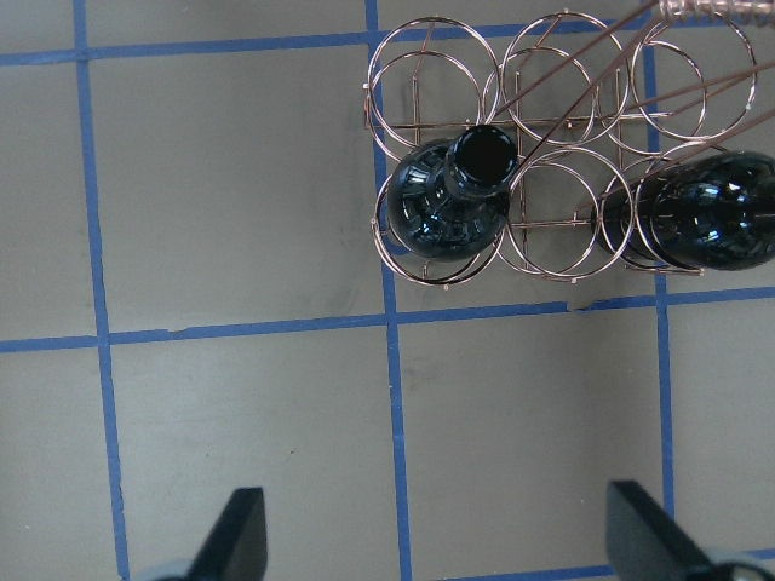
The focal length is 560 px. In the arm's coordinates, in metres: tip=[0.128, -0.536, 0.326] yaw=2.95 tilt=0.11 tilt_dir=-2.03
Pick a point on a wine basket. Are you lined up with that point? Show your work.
Wine basket: pixel (516, 122)
Where the gripper would land: (395, 364)
Error right in the picture ≈ 0.098 m
Error up in the picture ≈ 0.194 m
Picture right, in the arm's axes = (cos(yaw), sin(yaw)) = (cos(2.95), sin(2.95)) = (-0.982, 0.190)
Picture up, in the arm's axes = (-sin(yaw), cos(yaw)) = (-0.190, -0.982)
Move = error right · picture right + error up · picture up = 0.098 · (-0.982, 0.190) + 0.194 · (-0.190, -0.982) = (-0.133, -0.172) m
Target = tip + move = (0.128, -0.536) + (-0.133, -0.172) = (-0.005, -0.708) m
Distance to move = √((-0.133)² + (-0.172)²) = 0.217 m
Lined up (within 0.02 m)? 0.217 ≥ 0.02, so no
